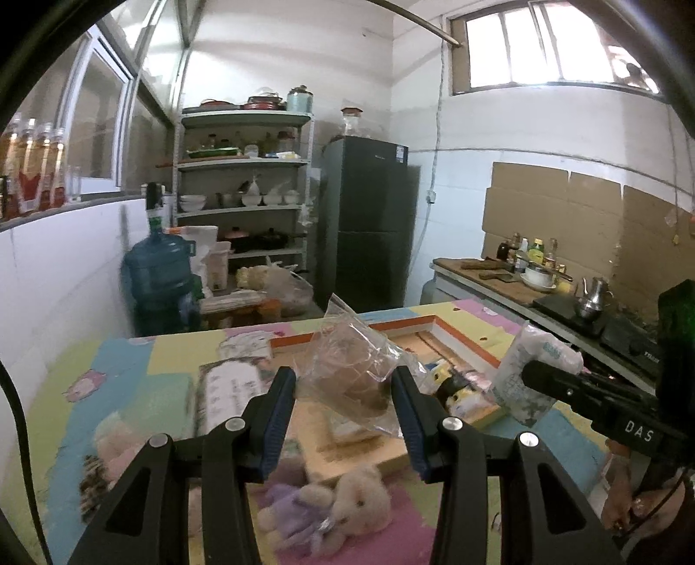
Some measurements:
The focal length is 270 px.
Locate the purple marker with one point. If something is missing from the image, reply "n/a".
n/a
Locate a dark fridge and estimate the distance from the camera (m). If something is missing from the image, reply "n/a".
(369, 217), 1.96 metres
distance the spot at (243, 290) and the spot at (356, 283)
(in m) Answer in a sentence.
The vector from the spot at (243, 290) to the spot at (356, 283) has a length of 1.16 metres.
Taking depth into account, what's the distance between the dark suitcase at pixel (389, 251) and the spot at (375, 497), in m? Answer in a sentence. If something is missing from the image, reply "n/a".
n/a
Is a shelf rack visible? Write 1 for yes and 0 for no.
1
